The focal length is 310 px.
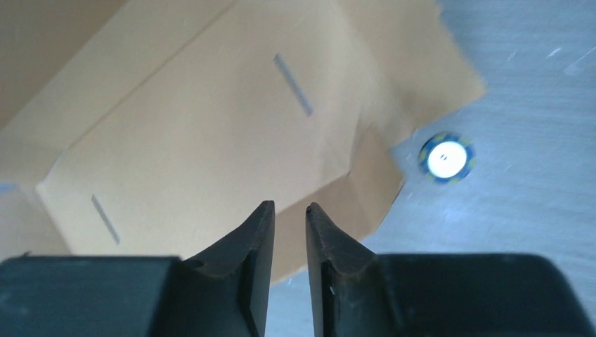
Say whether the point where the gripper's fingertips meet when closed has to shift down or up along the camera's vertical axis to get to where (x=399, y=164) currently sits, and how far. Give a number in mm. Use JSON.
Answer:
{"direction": "up", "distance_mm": 24}

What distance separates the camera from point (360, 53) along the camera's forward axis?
248mm

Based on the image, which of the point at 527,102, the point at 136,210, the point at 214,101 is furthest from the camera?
the point at 136,210

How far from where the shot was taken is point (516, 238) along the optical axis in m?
0.24

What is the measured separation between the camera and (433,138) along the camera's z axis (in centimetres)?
24.2

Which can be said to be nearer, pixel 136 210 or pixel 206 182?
pixel 206 182

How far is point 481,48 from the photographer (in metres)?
0.23

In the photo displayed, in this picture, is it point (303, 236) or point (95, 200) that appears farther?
point (95, 200)

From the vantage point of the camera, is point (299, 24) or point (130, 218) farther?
point (130, 218)

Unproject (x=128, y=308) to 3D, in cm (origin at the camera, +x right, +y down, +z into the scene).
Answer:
(-1.7, 1.4, 3.1)

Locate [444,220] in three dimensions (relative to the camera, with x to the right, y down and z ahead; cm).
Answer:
(12.4, 4.0, 24.9)

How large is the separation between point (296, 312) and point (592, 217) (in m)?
0.25

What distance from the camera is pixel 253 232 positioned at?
0.333 ft

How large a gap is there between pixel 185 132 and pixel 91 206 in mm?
151

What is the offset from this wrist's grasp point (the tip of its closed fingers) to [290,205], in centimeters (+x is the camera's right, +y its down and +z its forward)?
(0.0, 1.2, 13.1)

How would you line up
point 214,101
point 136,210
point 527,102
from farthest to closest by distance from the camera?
1. point 136,210
2. point 214,101
3. point 527,102

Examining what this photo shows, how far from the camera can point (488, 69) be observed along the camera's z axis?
0.23 m

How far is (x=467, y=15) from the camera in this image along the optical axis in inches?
8.89

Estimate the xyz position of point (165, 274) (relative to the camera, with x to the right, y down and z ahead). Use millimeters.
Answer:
(-14, 11, 33)

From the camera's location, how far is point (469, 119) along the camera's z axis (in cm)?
23.5

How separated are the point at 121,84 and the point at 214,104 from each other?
9.6 cm

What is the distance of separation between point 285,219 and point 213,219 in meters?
0.07

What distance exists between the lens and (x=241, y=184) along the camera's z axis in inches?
11.39

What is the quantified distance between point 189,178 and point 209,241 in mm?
66

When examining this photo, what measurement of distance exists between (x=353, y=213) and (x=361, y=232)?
1.7 centimetres

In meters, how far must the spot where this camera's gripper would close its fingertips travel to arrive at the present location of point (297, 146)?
0.13

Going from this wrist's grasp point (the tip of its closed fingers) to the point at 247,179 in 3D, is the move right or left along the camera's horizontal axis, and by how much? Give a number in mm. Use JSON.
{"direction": "left", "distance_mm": 42}
